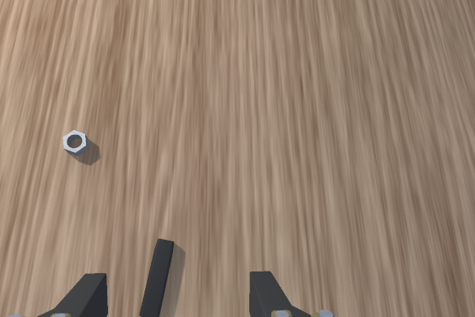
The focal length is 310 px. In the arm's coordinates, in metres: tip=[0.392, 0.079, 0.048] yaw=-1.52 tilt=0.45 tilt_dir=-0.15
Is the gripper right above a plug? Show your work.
Plug: pixel (156, 285)
Spot straight below the gripper: (177, 287)
Offset right in the picture ≈ -0.012 m
Offset up in the picture ≈ 0.002 m
Picture right, in the arm's axes = (cos(yaw), sin(yaw)) = (cos(-1.52), sin(-1.52)) = (0.051, -0.999)
Picture up, in the arm's axes = (-sin(yaw), cos(yaw)) = (0.999, 0.051)
Move = offset right · picture right + offset up · picture up = -0.012 · (0.051, -0.999) + 0.002 · (0.999, 0.051) = (0.001, 0.012) m
New position = tip + move = (0.392, 0.079) + (0.001, 0.012) = (0.393, 0.091) m
Distance to move = √(0.001² + 0.012²) = 0.012 m
Lined up (within 0.02 m)? 0.012 < 0.02, so yes
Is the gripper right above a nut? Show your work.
Nut: pixel (71, 138)
Spot straight below the gripper: (177, 287)
Offset right in the picture ≈ -0.066 m
Offset up in the picture ≈ 0.086 m
Picture right, in the arm's axes = (cos(yaw), sin(yaw)) = (cos(-1.52), sin(-1.52)) = (0.051, -0.999)
Picture up, in the arm's axes = (-sin(yaw), cos(yaw)) = (0.999, 0.051)
Move = offset right · picture right + offset up · picture up = -0.066 · (0.051, -0.999) + 0.086 · (0.999, 0.051) = (0.083, 0.070) m
New position = tip + move = (0.392, 0.079) + (0.083, 0.070) = (0.475, 0.149) m
Distance to move = √(0.083² + 0.070²) = 0.109 m
Lined up (within 0.02 m)? 0.109 ≥ 0.02, so no
